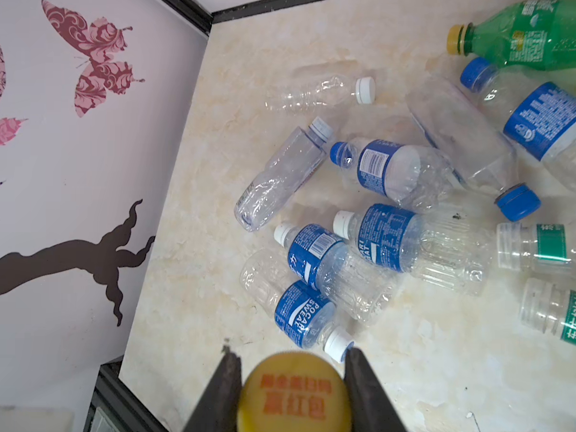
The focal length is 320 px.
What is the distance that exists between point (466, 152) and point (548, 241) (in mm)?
98

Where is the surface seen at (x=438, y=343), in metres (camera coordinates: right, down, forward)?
(0.158, 0.123, 0.349)

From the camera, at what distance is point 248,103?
56.2cm

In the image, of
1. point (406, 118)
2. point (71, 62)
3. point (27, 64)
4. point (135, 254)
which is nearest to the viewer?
point (406, 118)

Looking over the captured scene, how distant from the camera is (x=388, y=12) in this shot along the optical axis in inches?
16.81

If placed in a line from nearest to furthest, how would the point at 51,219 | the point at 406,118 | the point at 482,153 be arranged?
the point at 482,153
the point at 406,118
the point at 51,219

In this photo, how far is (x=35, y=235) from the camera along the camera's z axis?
564 mm

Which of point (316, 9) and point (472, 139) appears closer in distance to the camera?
point (472, 139)

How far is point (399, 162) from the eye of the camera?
0.328 metres

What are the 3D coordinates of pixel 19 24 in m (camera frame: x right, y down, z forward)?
(-0.416, -0.279, 0.478)

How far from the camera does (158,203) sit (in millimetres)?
729

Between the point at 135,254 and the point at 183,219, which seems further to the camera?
the point at 135,254

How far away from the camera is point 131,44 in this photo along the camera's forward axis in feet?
1.995

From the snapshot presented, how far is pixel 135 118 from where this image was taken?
2.123ft

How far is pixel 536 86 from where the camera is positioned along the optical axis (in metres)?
0.272

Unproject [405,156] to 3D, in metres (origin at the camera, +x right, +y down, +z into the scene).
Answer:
(0.122, -0.059, 0.328)

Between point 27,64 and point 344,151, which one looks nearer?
point 344,151

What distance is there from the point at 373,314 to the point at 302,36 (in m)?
0.414

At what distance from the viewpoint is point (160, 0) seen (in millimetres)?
629

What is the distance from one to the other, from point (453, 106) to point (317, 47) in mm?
263

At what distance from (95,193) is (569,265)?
703 mm

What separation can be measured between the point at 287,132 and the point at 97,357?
1.934ft

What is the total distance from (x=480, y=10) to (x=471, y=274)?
0.945 ft
